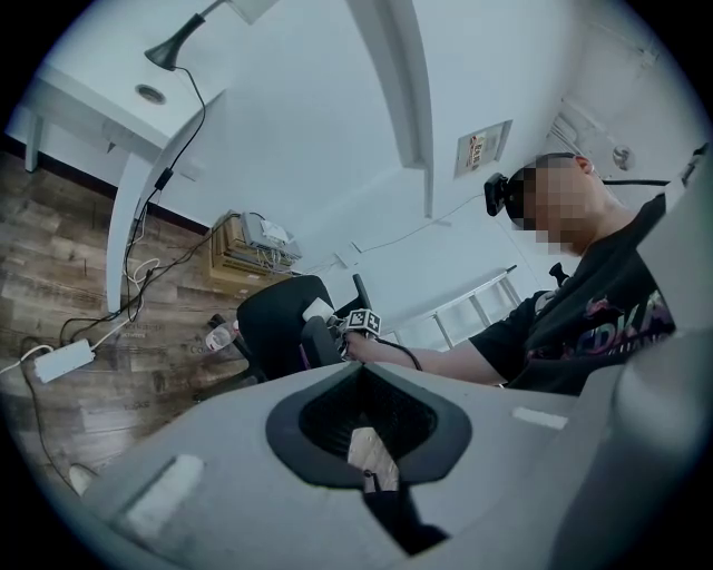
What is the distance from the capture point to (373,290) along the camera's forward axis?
5.460 ft

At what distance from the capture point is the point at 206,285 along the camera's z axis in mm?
718

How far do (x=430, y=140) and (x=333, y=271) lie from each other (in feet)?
4.685

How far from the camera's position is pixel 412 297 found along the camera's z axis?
5.084 feet

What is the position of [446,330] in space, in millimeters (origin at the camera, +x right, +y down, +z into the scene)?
(687, 386, 1225)

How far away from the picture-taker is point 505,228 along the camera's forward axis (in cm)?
137.9

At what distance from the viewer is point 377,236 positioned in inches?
62.44

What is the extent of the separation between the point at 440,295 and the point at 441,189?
3.023 feet

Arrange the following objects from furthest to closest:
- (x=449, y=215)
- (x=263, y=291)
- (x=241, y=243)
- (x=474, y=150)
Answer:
(x=449, y=215) → (x=474, y=150) → (x=241, y=243) → (x=263, y=291)

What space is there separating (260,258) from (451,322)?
1569mm

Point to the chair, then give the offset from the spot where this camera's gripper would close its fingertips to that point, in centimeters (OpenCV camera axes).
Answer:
(273, 324), offset (-25.9, 7.3, 34.5)

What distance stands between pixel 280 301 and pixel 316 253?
0.981 metres

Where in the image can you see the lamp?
(174, 48)

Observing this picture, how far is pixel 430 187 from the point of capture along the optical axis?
3.732ft

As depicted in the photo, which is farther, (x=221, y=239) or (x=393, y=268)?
(x=393, y=268)

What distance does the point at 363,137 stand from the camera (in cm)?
74.9

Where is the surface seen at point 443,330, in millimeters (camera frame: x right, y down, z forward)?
(668, 385, 1226)

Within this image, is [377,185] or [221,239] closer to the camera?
[221,239]

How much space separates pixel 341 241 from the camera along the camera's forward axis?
1447 millimetres
